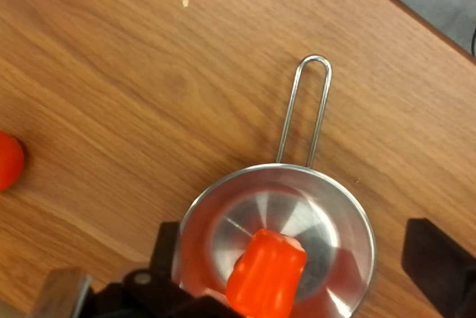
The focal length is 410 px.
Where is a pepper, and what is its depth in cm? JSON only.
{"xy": [267, 278], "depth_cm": 25.4}
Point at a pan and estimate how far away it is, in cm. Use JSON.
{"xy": [343, 219], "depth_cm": 28.2}
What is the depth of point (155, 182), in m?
0.30
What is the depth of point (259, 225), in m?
0.29
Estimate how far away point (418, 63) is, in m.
0.27
